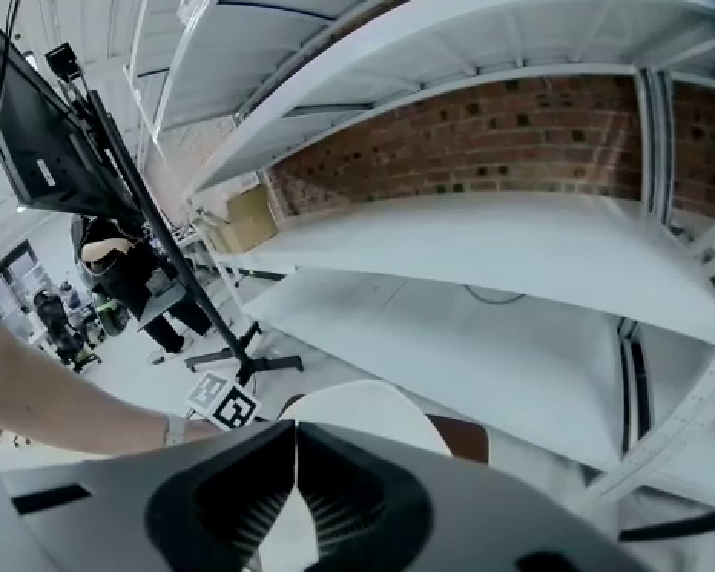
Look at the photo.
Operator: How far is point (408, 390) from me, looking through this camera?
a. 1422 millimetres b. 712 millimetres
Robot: b
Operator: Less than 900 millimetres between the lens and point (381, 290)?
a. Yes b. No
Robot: b
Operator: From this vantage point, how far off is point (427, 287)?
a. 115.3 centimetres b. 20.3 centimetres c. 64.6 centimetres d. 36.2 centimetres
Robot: a
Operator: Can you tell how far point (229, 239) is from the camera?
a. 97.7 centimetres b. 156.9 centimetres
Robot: a
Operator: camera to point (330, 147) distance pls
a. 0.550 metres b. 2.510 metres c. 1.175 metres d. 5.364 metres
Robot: c
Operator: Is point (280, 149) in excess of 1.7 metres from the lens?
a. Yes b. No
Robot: b
